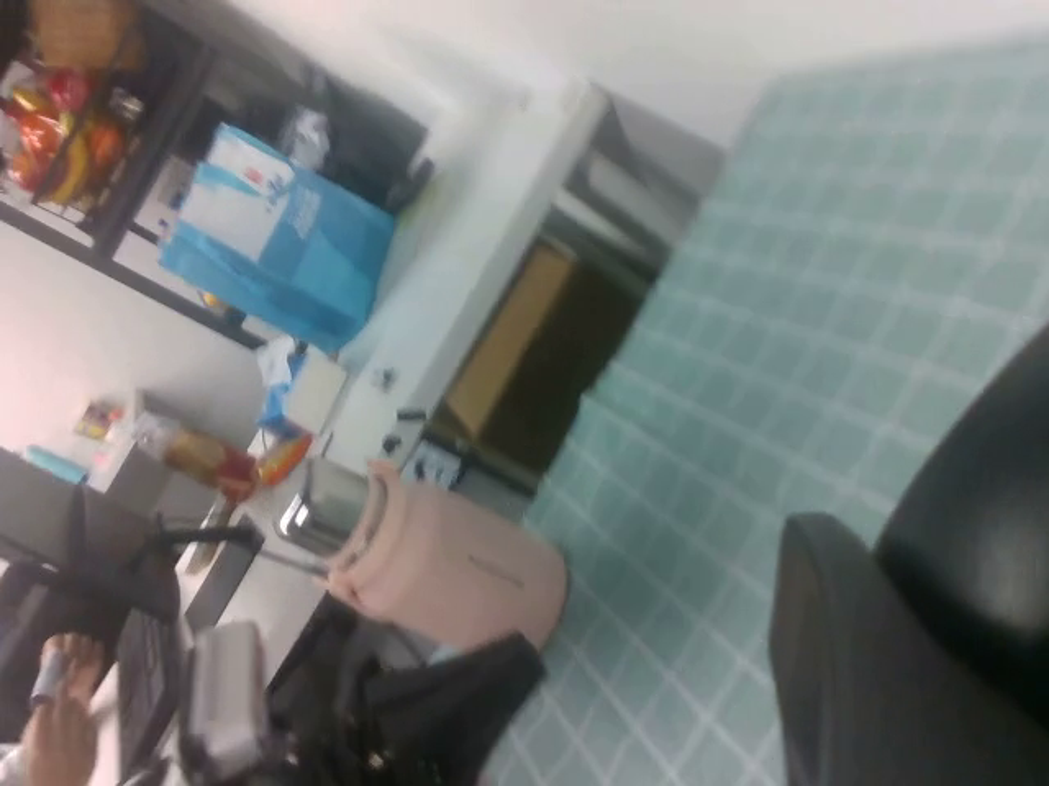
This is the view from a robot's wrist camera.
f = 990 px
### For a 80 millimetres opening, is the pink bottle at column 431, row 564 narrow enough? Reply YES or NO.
NO

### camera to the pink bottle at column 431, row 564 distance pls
Looks like 743 millimetres.

